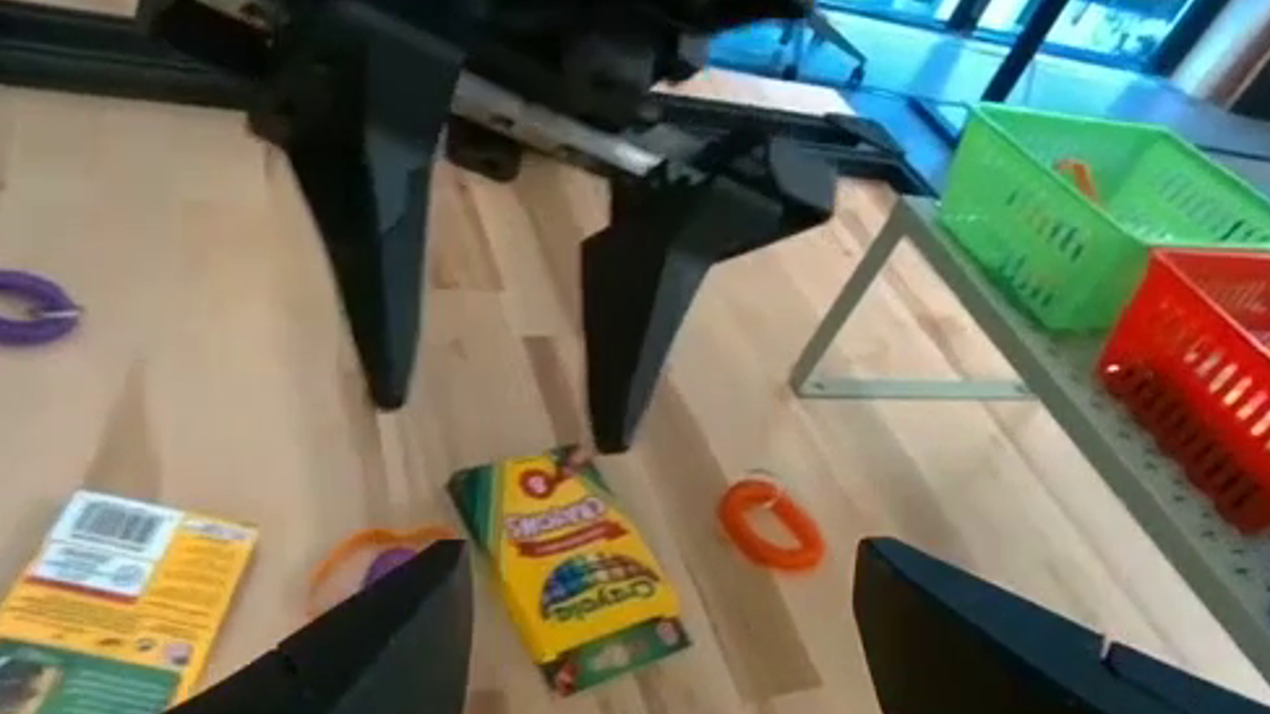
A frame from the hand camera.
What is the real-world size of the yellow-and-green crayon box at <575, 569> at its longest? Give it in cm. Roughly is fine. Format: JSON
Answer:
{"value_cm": 11}
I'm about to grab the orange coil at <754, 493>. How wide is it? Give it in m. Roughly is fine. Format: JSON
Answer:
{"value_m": 0.06}
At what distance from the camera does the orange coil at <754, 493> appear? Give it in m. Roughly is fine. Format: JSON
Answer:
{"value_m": 0.44}
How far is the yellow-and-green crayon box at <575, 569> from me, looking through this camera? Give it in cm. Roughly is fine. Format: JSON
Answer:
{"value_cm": 37}
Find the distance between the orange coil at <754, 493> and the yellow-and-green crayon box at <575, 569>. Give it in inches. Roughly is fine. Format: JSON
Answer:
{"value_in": 5}
